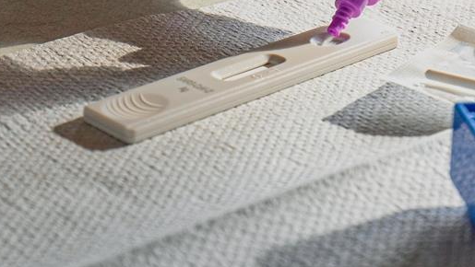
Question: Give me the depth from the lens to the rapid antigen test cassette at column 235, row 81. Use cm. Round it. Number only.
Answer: 35

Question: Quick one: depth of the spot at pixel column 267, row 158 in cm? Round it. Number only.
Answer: 33

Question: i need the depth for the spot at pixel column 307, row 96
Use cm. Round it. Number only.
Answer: 35

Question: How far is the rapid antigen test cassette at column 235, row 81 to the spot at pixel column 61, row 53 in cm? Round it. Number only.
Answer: 4

